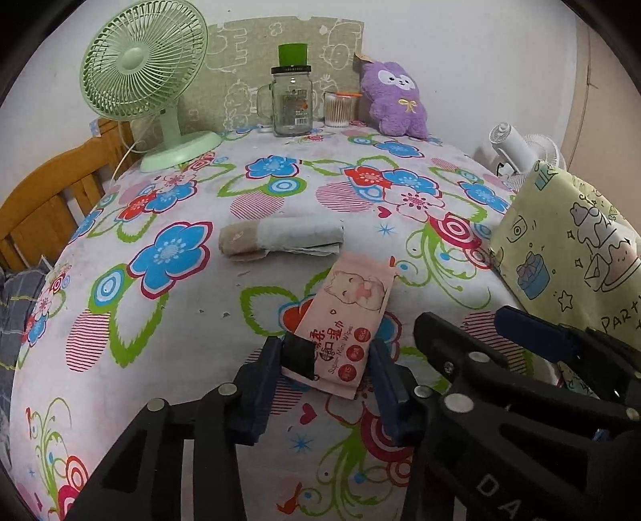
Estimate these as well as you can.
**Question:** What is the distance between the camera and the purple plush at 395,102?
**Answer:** around 390 millimeters

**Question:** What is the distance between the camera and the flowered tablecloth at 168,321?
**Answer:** around 136 millimeters

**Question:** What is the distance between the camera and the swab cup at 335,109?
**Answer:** around 429 millimeters

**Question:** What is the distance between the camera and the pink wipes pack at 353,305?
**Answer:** around 136 millimeters

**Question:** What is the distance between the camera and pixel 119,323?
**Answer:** around 131 millimeters

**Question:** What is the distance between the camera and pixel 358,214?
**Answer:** around 215 millimeters

